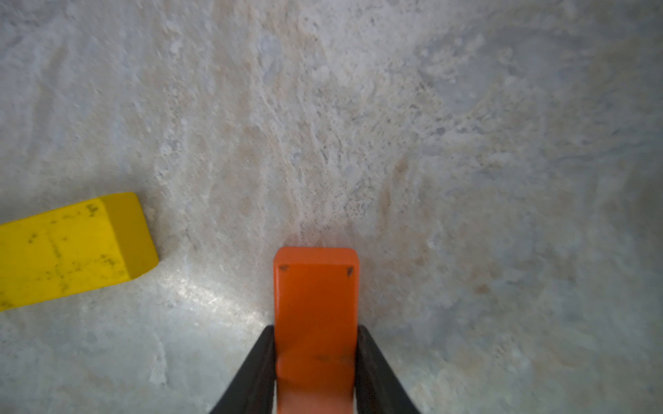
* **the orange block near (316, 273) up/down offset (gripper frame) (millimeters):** 34 up
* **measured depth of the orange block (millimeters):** 78
